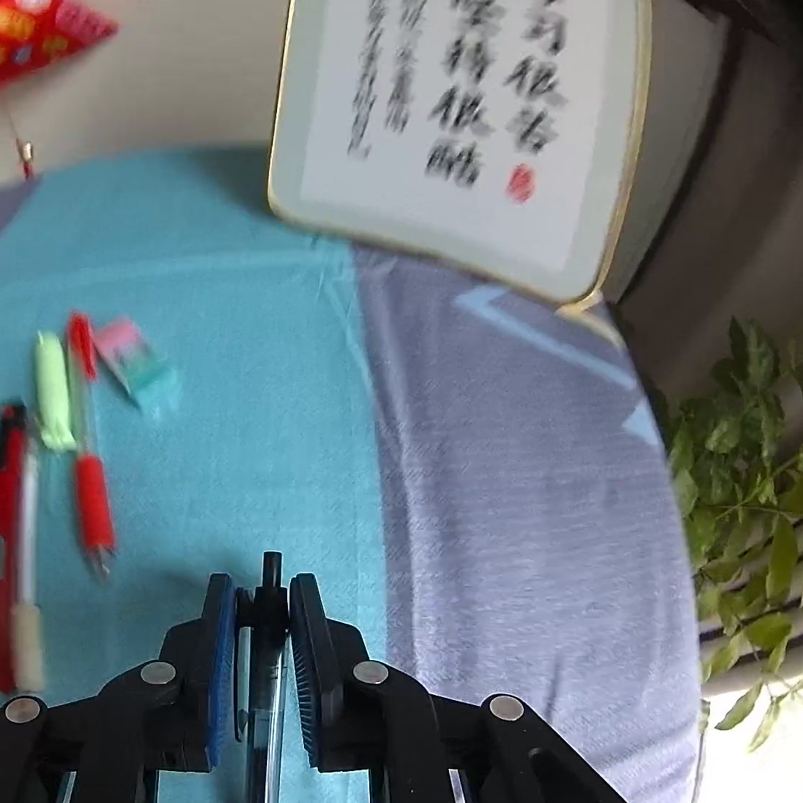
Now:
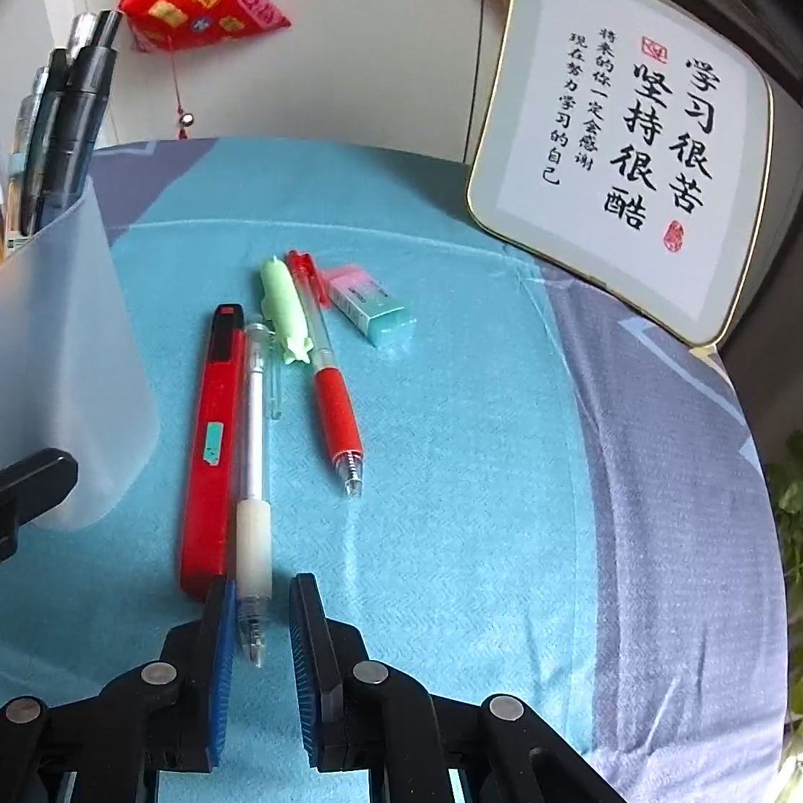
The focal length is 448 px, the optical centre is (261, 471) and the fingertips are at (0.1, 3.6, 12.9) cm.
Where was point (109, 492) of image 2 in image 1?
out of view
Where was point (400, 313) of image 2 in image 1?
[163, 369]
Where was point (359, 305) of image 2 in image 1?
[121, 371]
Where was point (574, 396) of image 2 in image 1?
[372, 417]
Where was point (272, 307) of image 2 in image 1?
[40, 395]
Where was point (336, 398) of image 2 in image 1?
[91, 488]
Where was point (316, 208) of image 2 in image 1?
[113, 248]
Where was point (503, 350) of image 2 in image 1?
[287, 380]
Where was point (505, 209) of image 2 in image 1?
[311, 197]
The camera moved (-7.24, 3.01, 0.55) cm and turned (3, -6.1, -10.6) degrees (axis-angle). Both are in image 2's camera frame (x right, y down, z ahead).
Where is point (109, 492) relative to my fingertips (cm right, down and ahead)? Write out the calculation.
Match in image 1: out of view, so can't triangulate
Depth: about 14.0 cm
Right of the camera: about -4.9 cm
Down from the camera: about 0.7 cm
Offset = (right, down, depth) - fingertips = (-4.9, 0.7, 14.0) - (0.1, 3.6, 12.9) = (-5.0, -2.9, 1.1) cm
Between the fingers? no
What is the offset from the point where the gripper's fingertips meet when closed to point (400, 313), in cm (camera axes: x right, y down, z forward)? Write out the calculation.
Match in image 1: (163, 369)
Lens distortion: too large to triangulate
Depth: about 17.3 cm
Right of the camera: about 5.8 cm
Down from the camera: about -6.6 cm
Offset = (right, down, depth) - fingertips = (5.8, -6.6, 17.3) - (0.1, 3.6, 12.9) = (5.7, -10.2, 4.4) cm
Between the fingers? no
